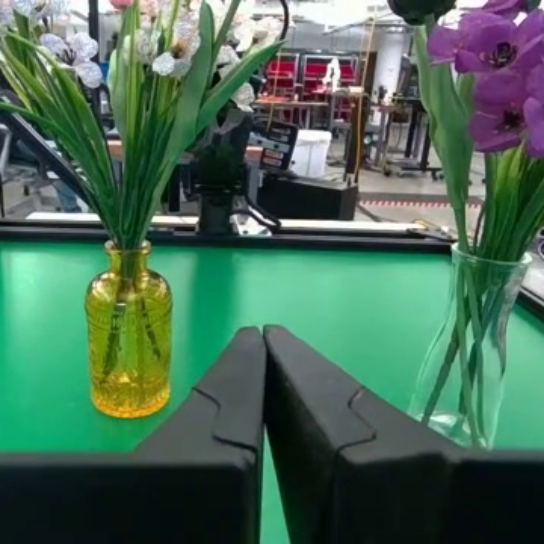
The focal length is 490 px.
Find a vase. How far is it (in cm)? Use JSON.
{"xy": [127, 295], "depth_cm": 33.4}
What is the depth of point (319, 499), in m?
0.07
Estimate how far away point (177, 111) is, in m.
0.29
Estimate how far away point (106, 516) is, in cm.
3.4
